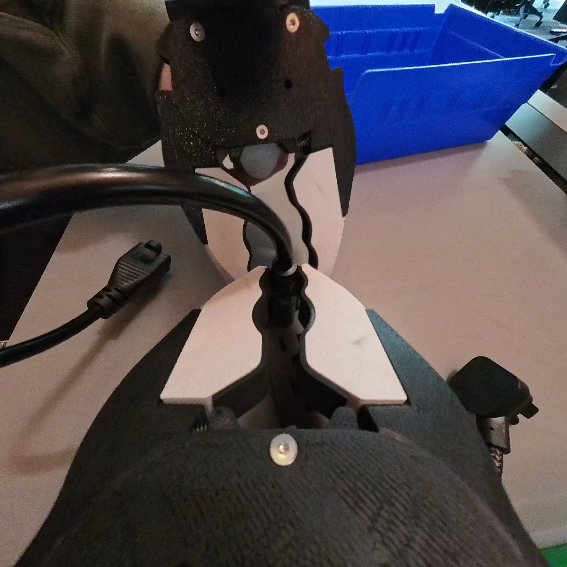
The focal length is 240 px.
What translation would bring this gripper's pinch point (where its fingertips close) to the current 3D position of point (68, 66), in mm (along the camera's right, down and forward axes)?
(-131, -124, 0)

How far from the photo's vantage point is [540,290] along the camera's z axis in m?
0.225

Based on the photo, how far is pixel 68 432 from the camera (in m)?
0.150

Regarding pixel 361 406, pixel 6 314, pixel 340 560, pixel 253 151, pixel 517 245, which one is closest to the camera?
pixel 340 560

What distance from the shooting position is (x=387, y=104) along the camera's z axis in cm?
24.6

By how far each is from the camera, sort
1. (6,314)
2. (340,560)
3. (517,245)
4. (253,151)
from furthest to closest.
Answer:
1. (517,245)
2. (6,314)
3. (253,151)
4. (340,560)

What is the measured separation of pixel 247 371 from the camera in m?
0.070

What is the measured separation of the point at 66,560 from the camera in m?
0.037

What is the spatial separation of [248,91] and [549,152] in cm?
49.0

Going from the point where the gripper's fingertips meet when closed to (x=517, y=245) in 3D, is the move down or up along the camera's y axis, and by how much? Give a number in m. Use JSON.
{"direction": "up", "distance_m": 0.033}

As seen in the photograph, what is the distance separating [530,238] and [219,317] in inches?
13.60

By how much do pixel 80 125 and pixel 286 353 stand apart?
22.3 centimetres

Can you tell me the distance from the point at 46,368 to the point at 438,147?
48.8 centimetres

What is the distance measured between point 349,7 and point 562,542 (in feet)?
1.860

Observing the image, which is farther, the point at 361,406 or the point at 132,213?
the point at 132,213

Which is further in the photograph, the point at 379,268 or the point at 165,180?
the point at 379,268

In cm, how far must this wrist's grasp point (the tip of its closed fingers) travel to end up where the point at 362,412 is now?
9.4

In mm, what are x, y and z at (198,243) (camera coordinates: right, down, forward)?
(-83, -39, 233)

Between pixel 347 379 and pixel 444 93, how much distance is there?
0.340 metres

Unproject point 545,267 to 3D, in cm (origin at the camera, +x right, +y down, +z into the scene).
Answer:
(26.5, -1.7, 24.1)

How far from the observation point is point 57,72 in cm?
14.7

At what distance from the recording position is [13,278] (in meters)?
0.231

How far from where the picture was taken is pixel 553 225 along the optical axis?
273mm

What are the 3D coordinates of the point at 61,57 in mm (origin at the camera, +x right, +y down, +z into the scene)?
(-135, -137, 144)

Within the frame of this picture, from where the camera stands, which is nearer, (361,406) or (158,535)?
(158,535)

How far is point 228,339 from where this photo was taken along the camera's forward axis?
81 millimetres

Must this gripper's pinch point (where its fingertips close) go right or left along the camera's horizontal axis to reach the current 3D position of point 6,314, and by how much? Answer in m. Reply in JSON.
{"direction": "left", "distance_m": 0.252}
